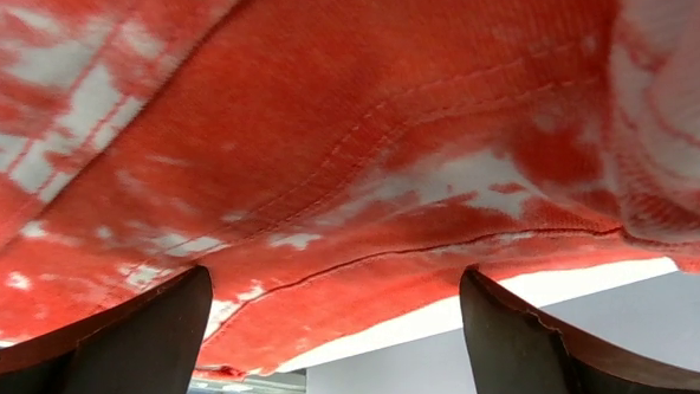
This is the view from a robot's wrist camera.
Q: fingers to the waist cloth located at (365, 112) how far
(A) 1.5 inches
(B) 2.9 inches
A: (B) 2.9 inches
